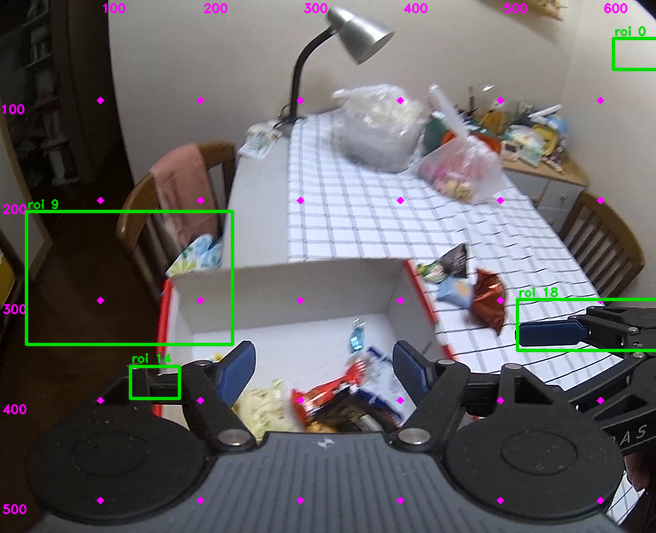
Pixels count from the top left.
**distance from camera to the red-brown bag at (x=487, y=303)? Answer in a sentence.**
The camera is separated from the red-brown bag at (x=487, y=303) by 0.408 m.

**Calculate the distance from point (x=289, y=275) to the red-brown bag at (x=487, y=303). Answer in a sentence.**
The direct distance between point (x=289, y=275) and the red-brown bag at (x=487, y=303) works out to 0.291 m.

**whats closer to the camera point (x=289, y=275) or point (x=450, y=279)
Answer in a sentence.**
Between point (x=289, y=275) and point (x=450, y=279), the one closer to the camera is point (x=289, y=275).

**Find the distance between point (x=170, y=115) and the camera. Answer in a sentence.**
Point (x=170, y=115) has a depth from the camera of 0.868 m.

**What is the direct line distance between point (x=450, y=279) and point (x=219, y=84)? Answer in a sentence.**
The direct distance between point (x=450, y=279) and point (x=219, y=84) works out to 0.912 m.

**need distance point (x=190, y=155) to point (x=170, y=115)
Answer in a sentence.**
From point (x=190, y=155) to point (x=170, y=115) it is 0.374 m.

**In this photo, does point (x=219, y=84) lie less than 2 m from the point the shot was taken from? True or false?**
true

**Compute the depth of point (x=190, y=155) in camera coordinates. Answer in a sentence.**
Point (x=190, y=155) is at a depth of 0.678 m.

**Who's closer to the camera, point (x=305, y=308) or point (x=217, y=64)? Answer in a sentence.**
When point (x=305, y=308) and point (x=217, y=64) are compared by distance to the camera, the closer is point (x=305, y=308).

